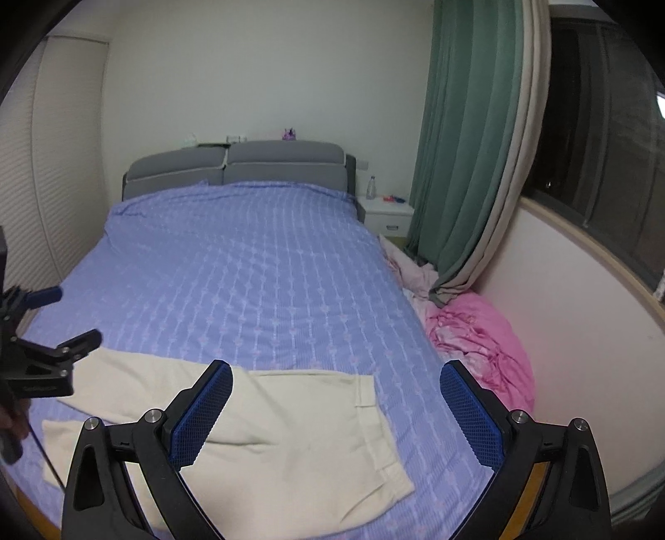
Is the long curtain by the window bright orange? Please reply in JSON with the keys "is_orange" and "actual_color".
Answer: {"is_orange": false, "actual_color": "green with a beige section"}
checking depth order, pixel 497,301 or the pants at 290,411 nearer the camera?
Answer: pants at 290,411
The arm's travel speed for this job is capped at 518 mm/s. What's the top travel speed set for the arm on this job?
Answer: The arm's travel speed is capped at 518 mm/s.
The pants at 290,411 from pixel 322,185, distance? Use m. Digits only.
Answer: 1.59
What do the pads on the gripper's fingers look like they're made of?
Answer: Blue textured rubber or plastic
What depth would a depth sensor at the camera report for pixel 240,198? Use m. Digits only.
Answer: 1.46
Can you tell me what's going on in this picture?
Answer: A robotic gripper is held over a bed where a pair of cream trousers is laid out, in a bedroom with a nightstand, a curtain and a dark window.
